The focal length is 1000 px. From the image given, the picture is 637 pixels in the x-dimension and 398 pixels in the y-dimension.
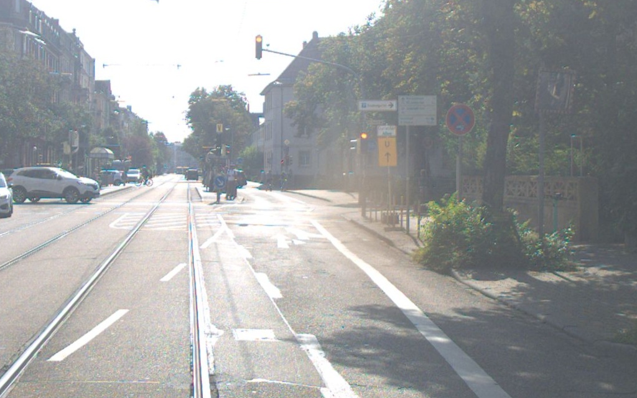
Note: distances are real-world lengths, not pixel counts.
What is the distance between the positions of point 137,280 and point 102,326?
427 cm

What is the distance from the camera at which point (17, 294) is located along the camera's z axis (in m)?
12.3

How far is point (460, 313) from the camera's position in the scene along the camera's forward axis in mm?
12001

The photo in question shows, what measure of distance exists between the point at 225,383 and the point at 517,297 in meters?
7.30

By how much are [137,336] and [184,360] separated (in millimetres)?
1395

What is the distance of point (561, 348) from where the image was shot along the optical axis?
9.80 meters

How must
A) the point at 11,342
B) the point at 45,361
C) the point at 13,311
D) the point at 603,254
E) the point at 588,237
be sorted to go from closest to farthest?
1. the point at 45,361
2. the point at 11,342
3. the point at 13,311
4. the point at 603,254
5. the point at 588,237

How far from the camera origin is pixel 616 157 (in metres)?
20.3

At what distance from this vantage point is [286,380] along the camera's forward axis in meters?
7.54

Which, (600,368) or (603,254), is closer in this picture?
(600,368)

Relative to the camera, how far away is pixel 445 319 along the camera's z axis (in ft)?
37.5

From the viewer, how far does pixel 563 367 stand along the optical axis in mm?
8824

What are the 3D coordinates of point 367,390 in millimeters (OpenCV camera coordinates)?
(351, 1316, 7344)

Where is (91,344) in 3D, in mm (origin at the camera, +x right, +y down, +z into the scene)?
(-1972, 1212, 8658)

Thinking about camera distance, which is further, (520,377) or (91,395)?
(520,377)

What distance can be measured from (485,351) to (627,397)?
1918 mm

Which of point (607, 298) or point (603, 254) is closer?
point (607, 298)

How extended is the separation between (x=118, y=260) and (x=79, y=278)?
2750mm

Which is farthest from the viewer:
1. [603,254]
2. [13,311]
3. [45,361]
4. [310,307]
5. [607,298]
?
[603,254]

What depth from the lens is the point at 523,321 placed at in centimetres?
1163

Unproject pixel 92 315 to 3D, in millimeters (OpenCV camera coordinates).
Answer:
(-2428, 1196, 10681)

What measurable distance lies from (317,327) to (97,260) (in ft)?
25.3

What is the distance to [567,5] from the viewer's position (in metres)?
22.6
